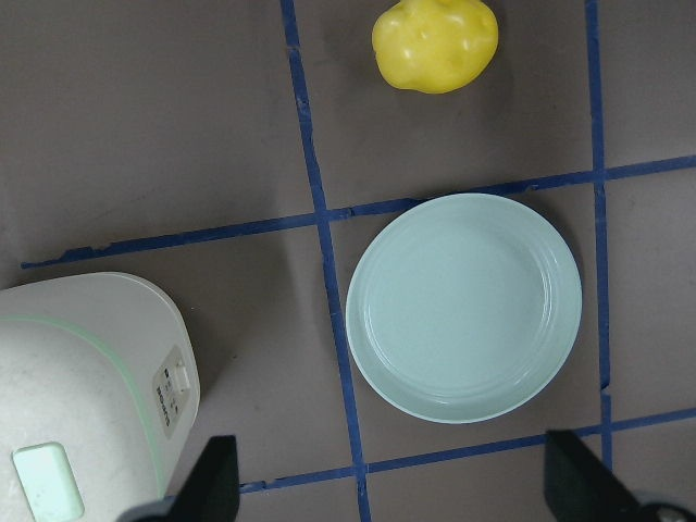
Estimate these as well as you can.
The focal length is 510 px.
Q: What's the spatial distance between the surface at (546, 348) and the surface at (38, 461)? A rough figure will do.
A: ~0.38 m
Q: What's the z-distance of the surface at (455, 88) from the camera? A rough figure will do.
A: ~0.38 m
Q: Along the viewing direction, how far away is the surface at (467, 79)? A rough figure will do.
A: ~0.38 m
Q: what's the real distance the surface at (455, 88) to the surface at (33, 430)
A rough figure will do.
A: ~0.35 m
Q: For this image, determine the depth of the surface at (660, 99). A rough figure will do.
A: ~0.42 m
